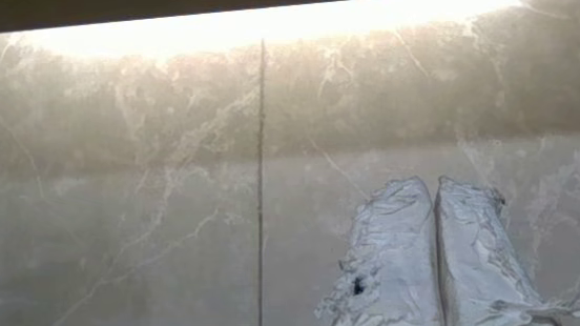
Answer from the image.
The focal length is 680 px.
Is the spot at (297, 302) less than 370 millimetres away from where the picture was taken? No
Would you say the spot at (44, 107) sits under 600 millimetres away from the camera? No
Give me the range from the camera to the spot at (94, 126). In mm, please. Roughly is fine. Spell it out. Nine hundred forty-six millimetres
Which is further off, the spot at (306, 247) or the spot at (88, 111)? The spot at (88, 111)
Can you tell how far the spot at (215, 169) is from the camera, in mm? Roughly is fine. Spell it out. Eight hundred eighty-three millimetres
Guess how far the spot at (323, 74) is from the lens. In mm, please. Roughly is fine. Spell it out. Nine hundred sixteen millimetres
